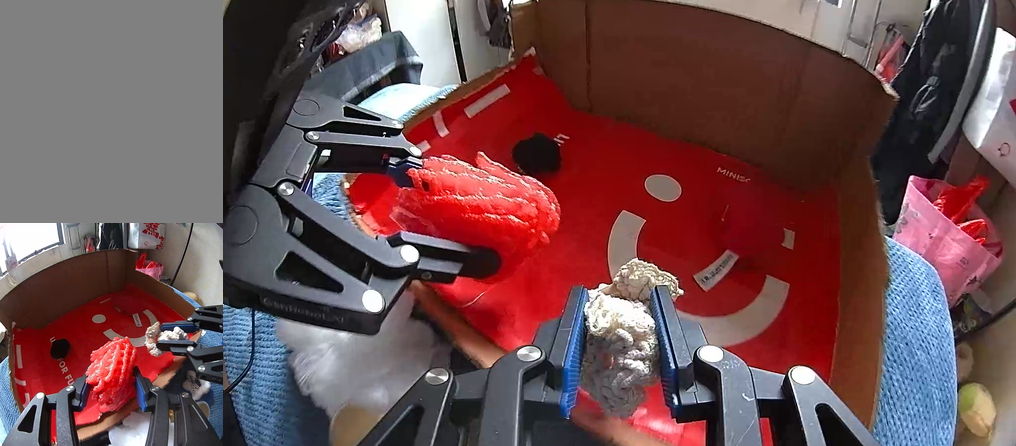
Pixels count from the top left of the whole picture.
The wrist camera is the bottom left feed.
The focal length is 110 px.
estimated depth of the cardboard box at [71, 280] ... 8.2 inches
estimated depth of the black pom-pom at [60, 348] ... 6.8 inches
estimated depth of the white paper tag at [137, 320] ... 9.3 inches
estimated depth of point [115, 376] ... 3.1 inches
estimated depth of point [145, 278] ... 9.6 inches
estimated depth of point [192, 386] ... 4.9 inches
